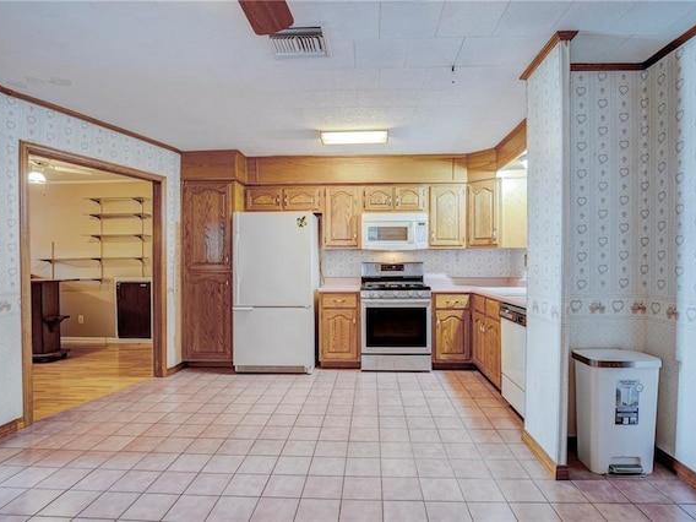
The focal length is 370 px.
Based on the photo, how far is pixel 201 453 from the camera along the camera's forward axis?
2.30 metres

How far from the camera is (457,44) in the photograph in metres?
1.99

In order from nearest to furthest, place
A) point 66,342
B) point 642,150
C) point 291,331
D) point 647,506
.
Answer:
1. point 647,506
2. point 642,150
3. point 291,331
4. point 66,342

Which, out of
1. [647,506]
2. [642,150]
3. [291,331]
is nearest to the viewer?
[647,506]

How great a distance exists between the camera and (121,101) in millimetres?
2753

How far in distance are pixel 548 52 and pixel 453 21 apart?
2.04 ft

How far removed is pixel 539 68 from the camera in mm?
2147

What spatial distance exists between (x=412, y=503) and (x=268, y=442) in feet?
3.38

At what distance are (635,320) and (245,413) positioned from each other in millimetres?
2753

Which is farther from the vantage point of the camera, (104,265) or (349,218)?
(104,265)

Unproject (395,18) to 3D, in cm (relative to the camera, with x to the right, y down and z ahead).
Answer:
(23, -117, 178)

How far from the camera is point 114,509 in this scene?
1800mm

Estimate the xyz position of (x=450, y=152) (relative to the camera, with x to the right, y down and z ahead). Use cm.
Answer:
(113, -120, 409)

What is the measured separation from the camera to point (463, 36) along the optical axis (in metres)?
1.92

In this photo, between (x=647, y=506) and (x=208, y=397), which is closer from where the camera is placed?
(x=647, y=506)

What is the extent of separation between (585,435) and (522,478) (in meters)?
0.46

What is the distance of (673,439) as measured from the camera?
202cm

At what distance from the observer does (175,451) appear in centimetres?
234

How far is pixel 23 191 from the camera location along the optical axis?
8.97ft

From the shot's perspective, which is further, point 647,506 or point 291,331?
point 291,331

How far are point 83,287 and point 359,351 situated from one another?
4250mm

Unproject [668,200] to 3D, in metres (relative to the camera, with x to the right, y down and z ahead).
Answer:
(1.81, -0.34, 2.07)

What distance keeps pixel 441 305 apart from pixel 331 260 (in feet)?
4.77
